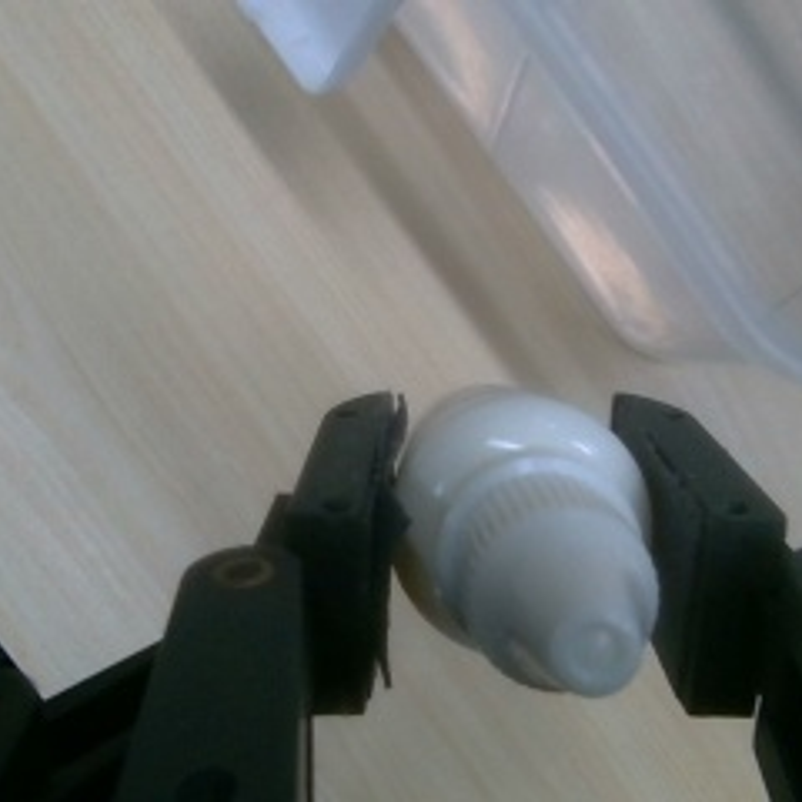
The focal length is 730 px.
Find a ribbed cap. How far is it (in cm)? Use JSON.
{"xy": [529, 539], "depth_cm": 7.5}
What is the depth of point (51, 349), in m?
0.228
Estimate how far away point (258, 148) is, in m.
0.227
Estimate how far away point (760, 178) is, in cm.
23.7
